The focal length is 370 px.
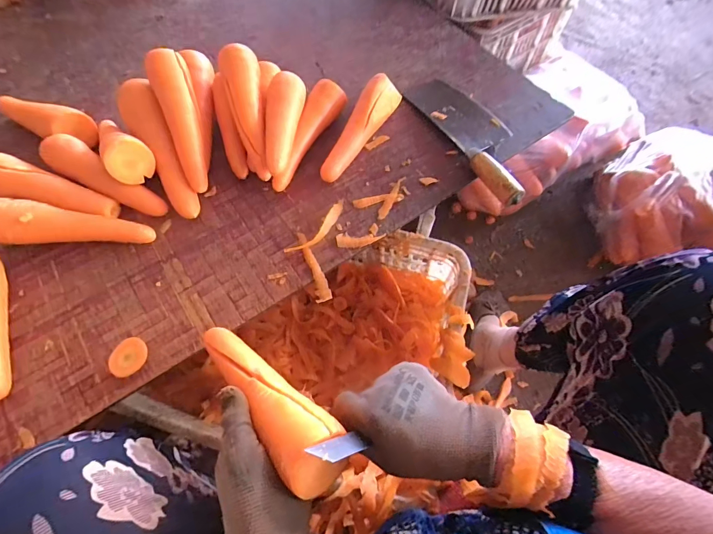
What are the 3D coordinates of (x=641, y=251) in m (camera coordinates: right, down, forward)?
(0.576, -0.032, 0.740)

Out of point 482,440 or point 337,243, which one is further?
point 337,243

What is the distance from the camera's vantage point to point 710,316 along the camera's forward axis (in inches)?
13.36

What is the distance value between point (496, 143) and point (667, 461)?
42.1cm

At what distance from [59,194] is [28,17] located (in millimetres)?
507

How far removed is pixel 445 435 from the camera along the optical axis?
0.295 meters

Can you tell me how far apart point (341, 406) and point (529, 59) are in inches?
39.83

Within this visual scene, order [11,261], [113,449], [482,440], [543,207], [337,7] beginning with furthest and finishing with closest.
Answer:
1. [543,207]
2. [337,7]
3. [11,261]
4. [113,449]
5. [482,440]

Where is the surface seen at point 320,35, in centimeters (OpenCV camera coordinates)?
(-6.7, -42.6, 67.4)

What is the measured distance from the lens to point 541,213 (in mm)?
910

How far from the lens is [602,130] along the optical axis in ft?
2.651

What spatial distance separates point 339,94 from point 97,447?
511 millimetres

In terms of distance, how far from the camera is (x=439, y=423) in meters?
0.300

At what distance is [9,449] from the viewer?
15.08 inches

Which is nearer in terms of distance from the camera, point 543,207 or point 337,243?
point 337,243

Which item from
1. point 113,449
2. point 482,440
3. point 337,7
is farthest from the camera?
point 337,7

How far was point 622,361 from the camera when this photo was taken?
1.236 feet

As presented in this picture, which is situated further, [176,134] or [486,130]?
[486,130]

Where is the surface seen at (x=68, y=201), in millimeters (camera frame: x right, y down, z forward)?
(-378, -86, 480)

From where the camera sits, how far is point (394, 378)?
0.324 metres

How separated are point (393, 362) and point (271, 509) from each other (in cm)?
33.0

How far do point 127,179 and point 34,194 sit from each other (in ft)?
0.390

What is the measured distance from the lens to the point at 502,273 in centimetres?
85.3
